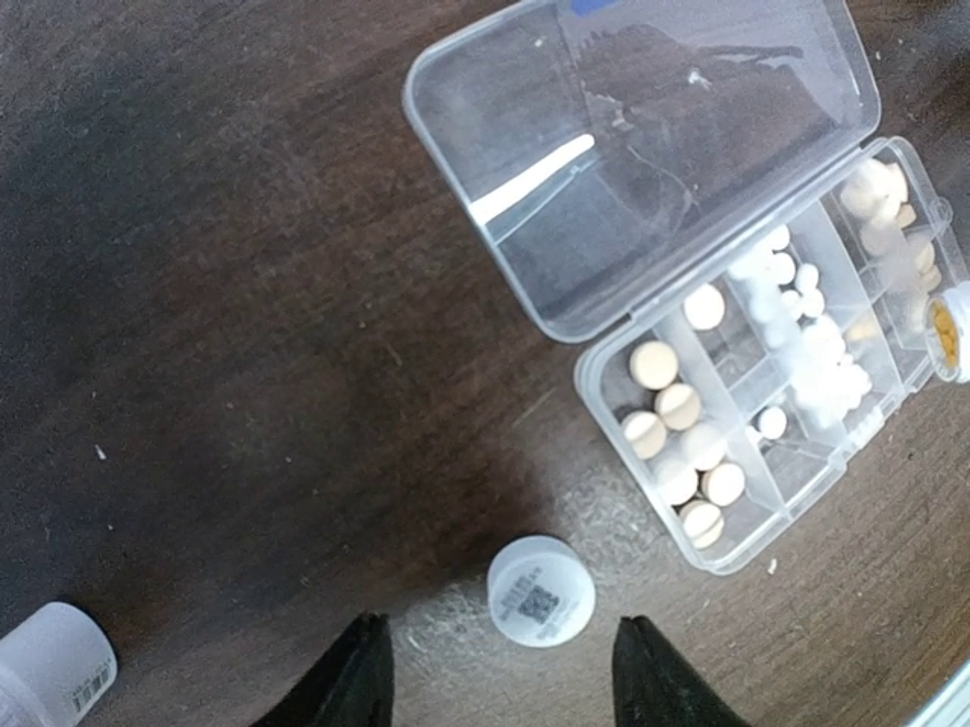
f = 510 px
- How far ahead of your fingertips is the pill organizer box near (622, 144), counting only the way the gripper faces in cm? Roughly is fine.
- The pill organizer box is 7 centimetres ahead.
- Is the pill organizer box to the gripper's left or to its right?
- It's right for the pill organizer box.
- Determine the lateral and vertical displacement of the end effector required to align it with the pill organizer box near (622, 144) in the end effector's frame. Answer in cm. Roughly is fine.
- It's 3 centimetres to the right and 9 centimetres up.
